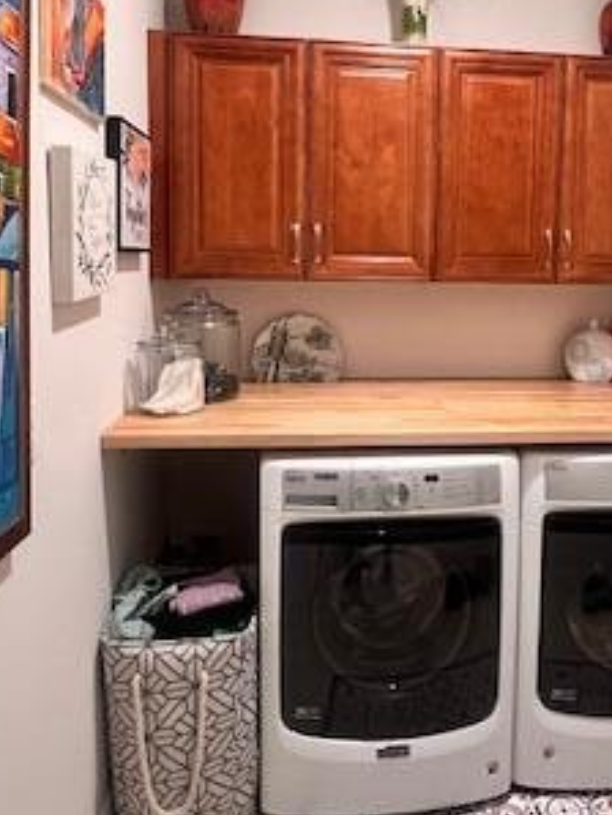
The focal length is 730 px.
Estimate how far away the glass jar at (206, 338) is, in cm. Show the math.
Edges: (175, 303), (235, 396)
Physical size ≈ 37.0 cm
Size in the image = √((235 − 175)² + (396 − 303)²) = 111 px
Distance = focal length × physical size ÷ size in the image = 730 × 37.0 ÷ 111 = 243.3 cm
